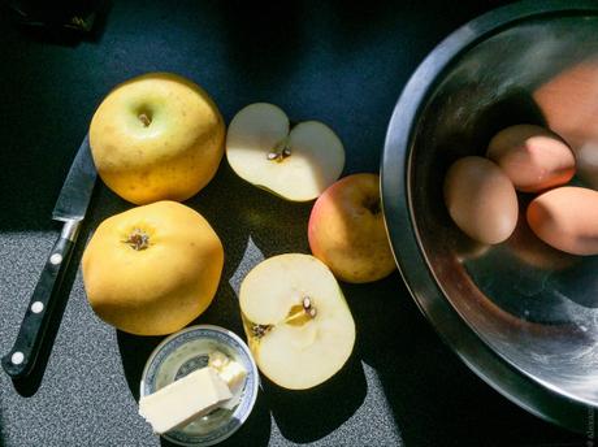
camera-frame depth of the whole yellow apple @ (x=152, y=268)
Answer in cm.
46.2
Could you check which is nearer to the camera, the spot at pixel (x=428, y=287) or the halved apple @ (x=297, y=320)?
spot at pixel (x=428, y=287)
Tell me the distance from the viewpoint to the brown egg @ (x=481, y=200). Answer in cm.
47.1
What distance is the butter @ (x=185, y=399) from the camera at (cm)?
46.5
